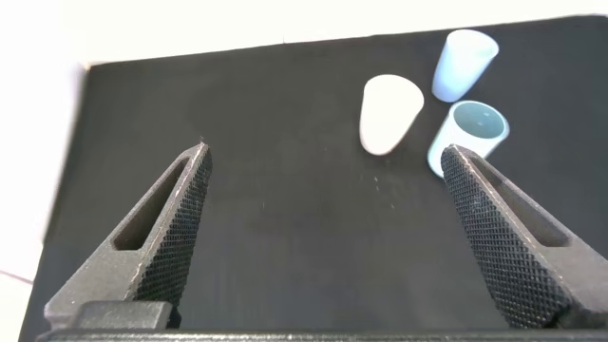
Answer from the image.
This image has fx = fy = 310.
Length of the beige cup (cm)? Roughly is fine. -> 11
Quick one: is the beige cup under 9cm wide? Write 1 for yes and 0 for no. -> 1
How far into the scene is the beige cup, counting from the camera (cm)? Roughly is fine. -> 41
